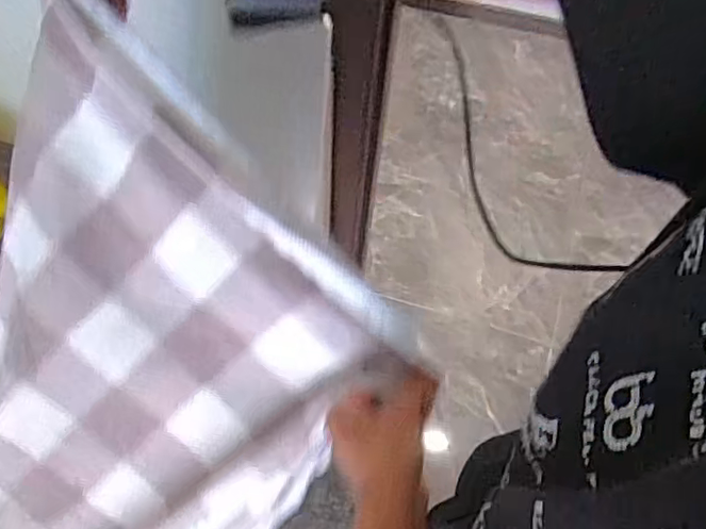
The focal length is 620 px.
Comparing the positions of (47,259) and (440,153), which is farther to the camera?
(440,153)

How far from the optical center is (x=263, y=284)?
0.496 metres

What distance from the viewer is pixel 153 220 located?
1.627ft

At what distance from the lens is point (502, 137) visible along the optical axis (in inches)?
79.45

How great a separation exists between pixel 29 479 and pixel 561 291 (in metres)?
1.473

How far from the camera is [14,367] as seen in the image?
20.77 inches

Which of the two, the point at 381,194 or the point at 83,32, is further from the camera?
the point at 381,194

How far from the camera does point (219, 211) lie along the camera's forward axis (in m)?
0.473

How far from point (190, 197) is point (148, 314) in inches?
4.67

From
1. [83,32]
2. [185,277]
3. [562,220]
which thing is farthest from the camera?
[562,220]

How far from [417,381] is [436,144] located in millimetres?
1553

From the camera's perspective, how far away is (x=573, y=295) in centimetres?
173.0

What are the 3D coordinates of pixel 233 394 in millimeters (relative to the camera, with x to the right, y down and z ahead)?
(-106, 116, 534)

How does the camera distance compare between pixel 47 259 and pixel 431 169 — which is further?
pixel 431 169

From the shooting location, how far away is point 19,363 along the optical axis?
52.4 centimetres

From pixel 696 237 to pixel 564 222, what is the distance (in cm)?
170.9

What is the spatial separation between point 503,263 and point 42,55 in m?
1.463

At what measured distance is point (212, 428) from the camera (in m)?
0.541

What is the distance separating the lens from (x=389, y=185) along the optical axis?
1916 millimetres

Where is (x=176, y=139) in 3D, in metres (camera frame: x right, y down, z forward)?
(-0.126, -0.086, 0.446)

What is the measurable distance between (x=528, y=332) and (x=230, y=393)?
48.07 inches

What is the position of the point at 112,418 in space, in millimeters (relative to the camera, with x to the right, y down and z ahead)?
(-223, 143, 546)

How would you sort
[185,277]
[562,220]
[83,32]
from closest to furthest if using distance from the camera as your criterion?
[83,32]
[185,277]
[562,220]
